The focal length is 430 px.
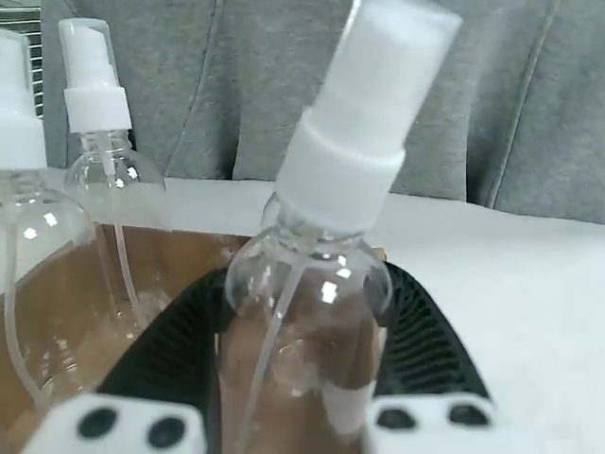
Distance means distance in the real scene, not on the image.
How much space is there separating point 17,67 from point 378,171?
118 mm

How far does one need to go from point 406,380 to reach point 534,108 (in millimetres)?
291

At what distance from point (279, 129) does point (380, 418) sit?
297 mm

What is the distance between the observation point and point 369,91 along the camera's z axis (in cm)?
8.0

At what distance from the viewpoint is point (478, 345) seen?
230mm

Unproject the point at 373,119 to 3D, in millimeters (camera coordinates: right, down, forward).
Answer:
(12, -21, 82)

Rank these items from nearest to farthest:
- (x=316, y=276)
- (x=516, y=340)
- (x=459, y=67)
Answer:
1. (x=316, y=276)
2. (x=516, y=340)
3. (x=459, y=67)

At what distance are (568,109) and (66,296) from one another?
32.8cm

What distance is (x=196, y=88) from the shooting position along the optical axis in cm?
34.9

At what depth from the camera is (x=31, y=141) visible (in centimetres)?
13.3

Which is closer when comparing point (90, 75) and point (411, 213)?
point (90, 75)

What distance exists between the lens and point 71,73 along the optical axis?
16.3 centimetres

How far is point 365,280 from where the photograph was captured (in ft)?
0.35

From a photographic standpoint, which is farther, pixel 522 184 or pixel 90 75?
pixel 522 184

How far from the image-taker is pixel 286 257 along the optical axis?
0.340 feet

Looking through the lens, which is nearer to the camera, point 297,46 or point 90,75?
point 90,75

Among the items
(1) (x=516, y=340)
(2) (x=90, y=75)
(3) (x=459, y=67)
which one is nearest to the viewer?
(2) (x=90, y=75)

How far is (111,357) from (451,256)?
0.23m

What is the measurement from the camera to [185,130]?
0.37m

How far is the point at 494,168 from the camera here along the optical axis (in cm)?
34.1

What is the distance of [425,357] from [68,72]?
0.16 metres

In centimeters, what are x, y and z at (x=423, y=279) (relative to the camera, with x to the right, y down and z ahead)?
(7.4, 3.5, 28.5)

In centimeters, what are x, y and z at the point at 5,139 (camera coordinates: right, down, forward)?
(-9.2, -2.6, 12.7)
